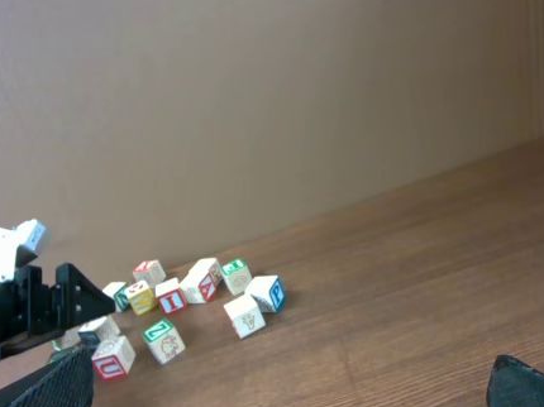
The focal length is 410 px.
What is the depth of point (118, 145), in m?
0.56
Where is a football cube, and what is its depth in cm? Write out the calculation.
Location: (242, 309)
Edge pixels: (236, 298), (253, 332)
Apparent size = √((253 − 236)² + (332 − 298)²) = 38 px
Real size ≈ 4.0 cm
Depth = focal length × real size ÷ apparent size = 410 × 4.0 ÷ 38 = 43.2 cm
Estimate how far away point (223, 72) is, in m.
0.55
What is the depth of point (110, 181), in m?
0.58
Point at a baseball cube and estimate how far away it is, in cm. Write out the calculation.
Location: (161, 336)
Edge pixels: (153, 325), (174, 355)
Apparent size = √((174 − 153)² + (355 − 325)²) = 37 px
Real size ≈ 3.9 cm
Depth = focal length × real size ÷ apparent size = 410 × 3.9 ÷ 37 = 43.2 cm
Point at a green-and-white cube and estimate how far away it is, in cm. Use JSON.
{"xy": [237, 274], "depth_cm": 50.4}
